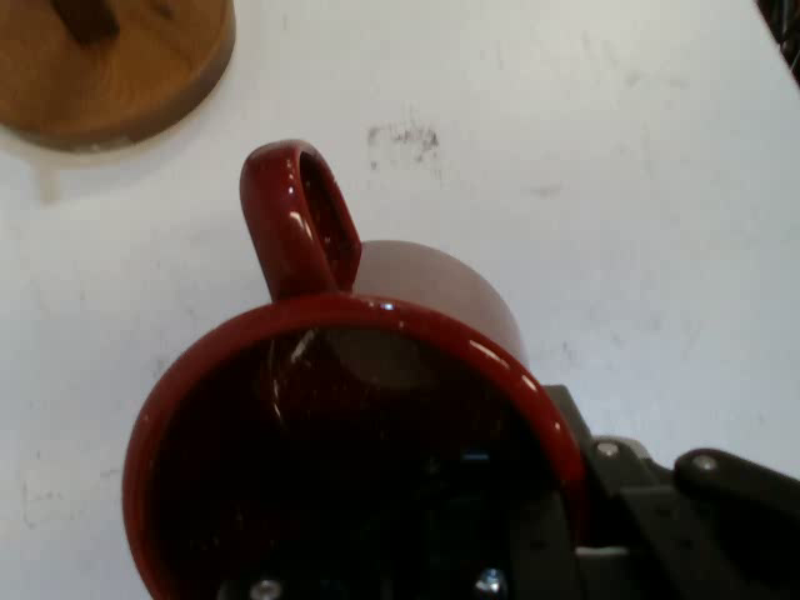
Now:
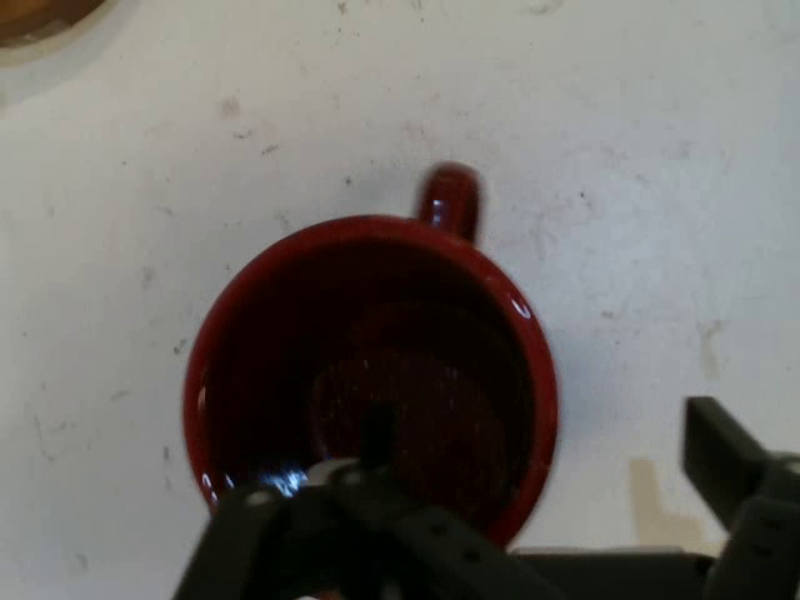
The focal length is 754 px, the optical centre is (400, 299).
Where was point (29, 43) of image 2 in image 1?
[93, 150]
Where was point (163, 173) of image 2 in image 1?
[191, 277]
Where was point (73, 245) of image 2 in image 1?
[95, 330]
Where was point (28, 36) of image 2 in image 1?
[94, 145]
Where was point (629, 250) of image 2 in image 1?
[602, 401]
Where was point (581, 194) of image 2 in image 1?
[564, 346]
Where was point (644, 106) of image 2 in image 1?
[624, 280]
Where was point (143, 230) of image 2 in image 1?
[163, 325]
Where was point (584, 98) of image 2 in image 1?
[573, 265]
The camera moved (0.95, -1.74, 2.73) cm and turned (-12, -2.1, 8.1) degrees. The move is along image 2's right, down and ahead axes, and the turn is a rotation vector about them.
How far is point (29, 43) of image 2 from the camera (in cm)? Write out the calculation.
Same point in image 1: (93, 150)
Lens distortion: small
Without the rotation = (93, 150) rotated by (12, 2.1, -8.1) degrees = (77, 27)
Shift in x = 77 - 29 = 48 px
Pixels from centre = 77 - 400 = -323 px
Depth = (focal length * move right - pixels from centre * move ahead) / shift = (754 * 0.95 - (-323) * 2.73) / 48 = (716.3 - (-881.79)) / 48 = 1598.09 / 48 = 33.3 cm
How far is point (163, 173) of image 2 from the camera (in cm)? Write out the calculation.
Same point in image 1: (191, 277)
Lens distortion: small
Without the rotation = (191, 277) rotated by (12, 2.1, -8.1) degrees = (203, 146)
Shift in x = 203 - 163 = 40 px
Pixels from centre = 203 - 400 = -197 px
Depth = (focal length * move right - pixels from centre * move ahead) / shift = (754 * 0.95 - (-197) * 2.73) / 40 = (716.3 - (-537.81)) / 40 = 1254.11 / 40 = 31.4 cm
